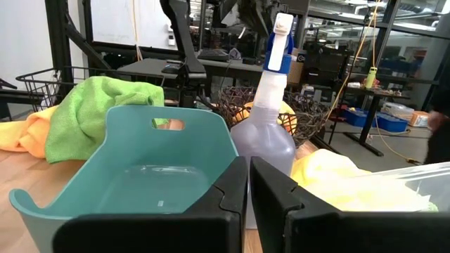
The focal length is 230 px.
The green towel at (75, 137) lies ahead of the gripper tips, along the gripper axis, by 26.0 cm.
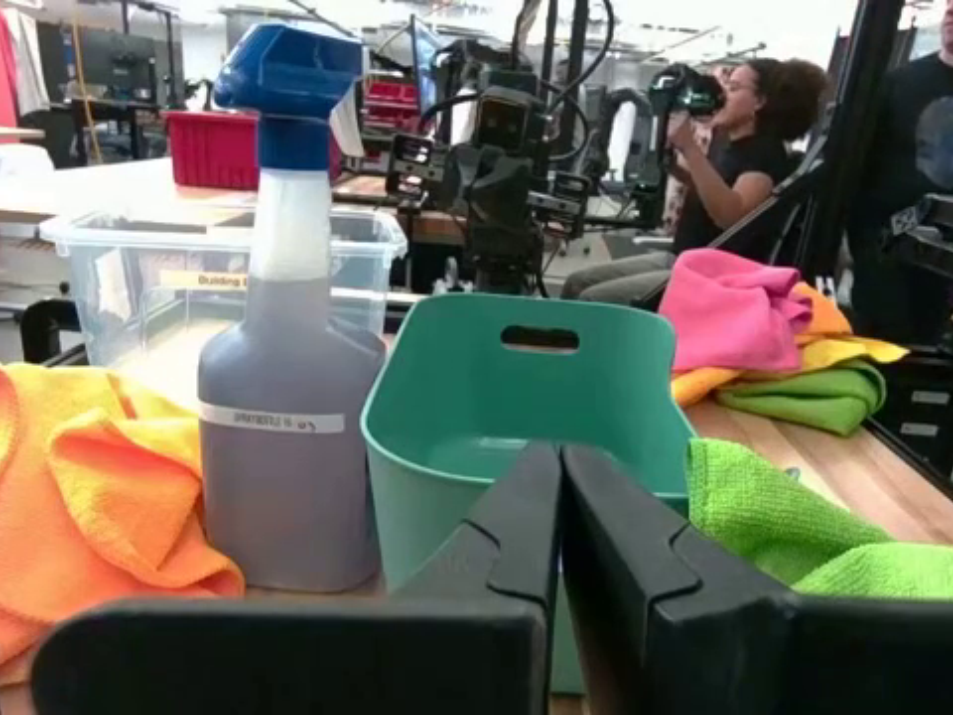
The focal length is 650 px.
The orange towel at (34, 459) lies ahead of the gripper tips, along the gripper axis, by 18.7 cm.
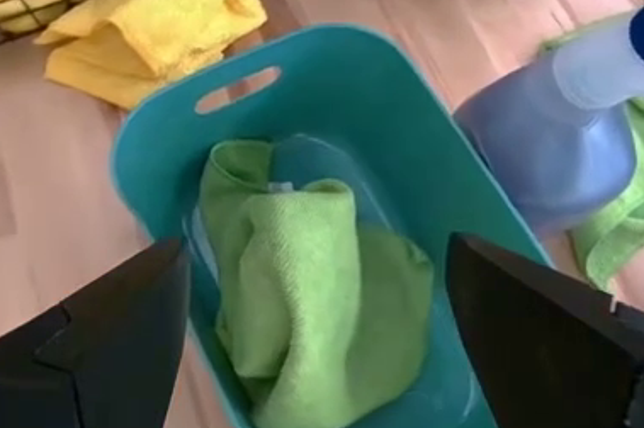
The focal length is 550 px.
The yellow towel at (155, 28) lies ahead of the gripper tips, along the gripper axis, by 30.9 cm.
